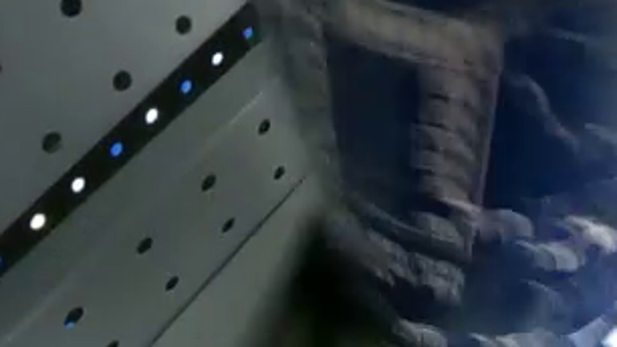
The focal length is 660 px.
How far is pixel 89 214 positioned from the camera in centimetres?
17.1

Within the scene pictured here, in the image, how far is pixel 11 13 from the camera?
5.62 inches

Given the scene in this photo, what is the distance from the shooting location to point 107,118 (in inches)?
6.80

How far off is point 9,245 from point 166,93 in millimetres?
53

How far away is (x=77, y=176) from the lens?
172 mm

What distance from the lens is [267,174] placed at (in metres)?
0.215

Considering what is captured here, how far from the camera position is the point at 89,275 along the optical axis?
6.96 inches

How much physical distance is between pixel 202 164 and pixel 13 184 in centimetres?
4.8

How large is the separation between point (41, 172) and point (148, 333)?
2.46 inches

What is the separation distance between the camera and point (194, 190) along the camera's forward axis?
0.193 meters

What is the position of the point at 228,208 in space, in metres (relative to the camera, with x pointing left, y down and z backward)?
(0.023, 0.011, -0.207)

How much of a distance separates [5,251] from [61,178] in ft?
0.067

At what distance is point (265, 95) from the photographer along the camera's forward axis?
0.656ft

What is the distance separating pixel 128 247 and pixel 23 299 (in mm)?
28

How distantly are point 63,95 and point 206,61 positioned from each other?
0.139 feet

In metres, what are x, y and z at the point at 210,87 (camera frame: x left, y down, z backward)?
(0.026, -0.023, -0.188)

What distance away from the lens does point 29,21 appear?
0.146 meters

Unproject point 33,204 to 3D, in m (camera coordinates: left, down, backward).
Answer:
(0.063, 0.008, -0.166)
